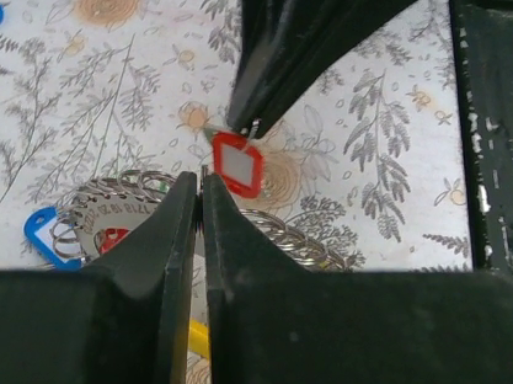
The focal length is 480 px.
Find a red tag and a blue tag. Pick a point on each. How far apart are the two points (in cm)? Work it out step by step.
Red tag: pixel (238, 161), depth ≈ 17.7 cm
Blue tag: pixel (65, 256), depth ≈ 23.9 cm
Gap across the image ≈ 9.8 cm
Depth gap = 23.9 - 17.7 = 6.2 cm
Total distance = sqrt(gap across the image^2 + depth gap^2) = sqrt(9.8^2 + 6.2^2) = 11.6 cm
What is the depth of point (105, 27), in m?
0.326
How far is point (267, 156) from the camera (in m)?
0.267
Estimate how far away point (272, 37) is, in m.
0.147
